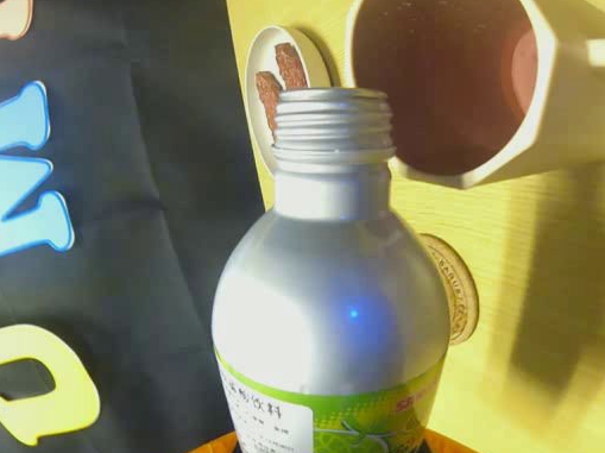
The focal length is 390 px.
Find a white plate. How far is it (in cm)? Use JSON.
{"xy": [270, 37], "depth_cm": 33.0}
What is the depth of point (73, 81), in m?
0.46
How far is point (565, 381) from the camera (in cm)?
20.9
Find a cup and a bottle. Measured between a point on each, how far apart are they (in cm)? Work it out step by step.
Cup: at (471, 33), depth ≈ 11.5 cm
Bottle: at (328, 319), depth ≈ 7.8 cm
Offset in the image plane ≈ 13.2 cm
Depth offset = 11.5 - 7.8 = 3.7 cm
Straight-line distance = sqrt(offset in the image plane^2 + depth offset^2) = sqrt(13.2^2 + 3.7^2) = 13.7 cm
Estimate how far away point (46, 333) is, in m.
0.55
